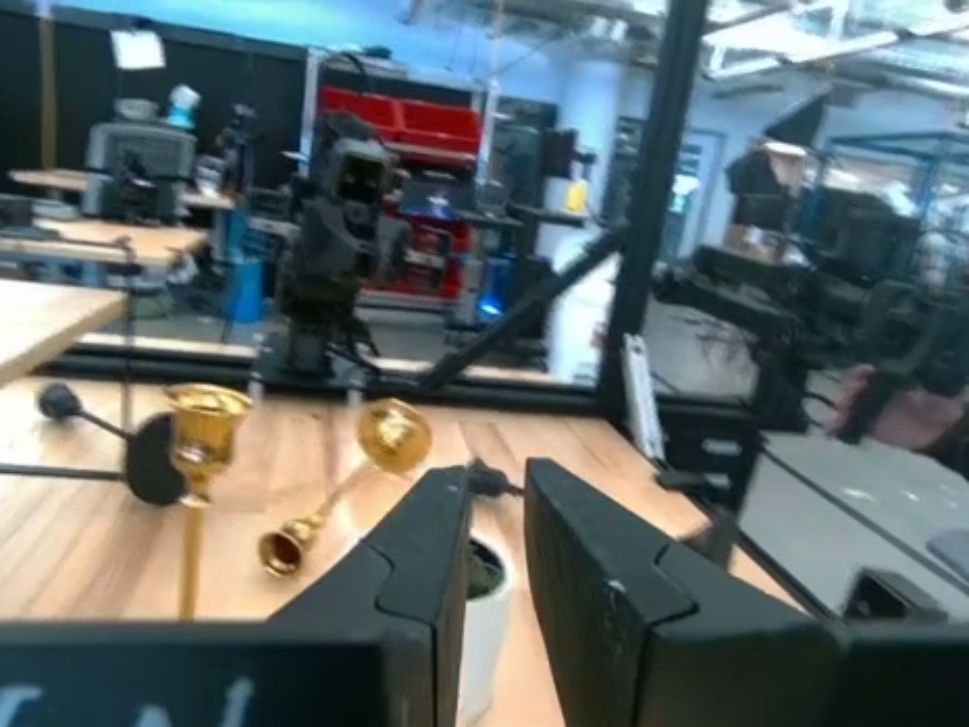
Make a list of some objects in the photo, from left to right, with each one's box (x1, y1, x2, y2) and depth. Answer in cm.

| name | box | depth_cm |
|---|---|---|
| gold goblet | [166, 384, 252, 621] | 25.3 |
| gold goblet | [258, 399, 433, 577] | 57.8 |
| red storage bin | [397, 100, 480, 154] | 466.2 |

